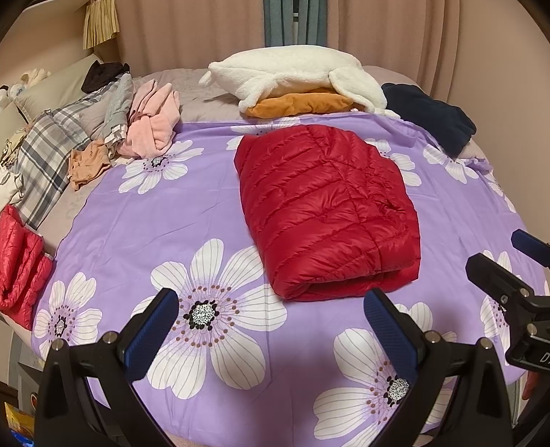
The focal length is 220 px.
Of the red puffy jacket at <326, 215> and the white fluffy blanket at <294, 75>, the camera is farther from the white fluffy blanket.
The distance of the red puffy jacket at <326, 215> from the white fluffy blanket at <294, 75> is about 46.9 cm.
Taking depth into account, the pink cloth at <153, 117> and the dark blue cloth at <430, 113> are 83.8 cm apart.
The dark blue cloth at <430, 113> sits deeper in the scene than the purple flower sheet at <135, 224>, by 10.0 cm.
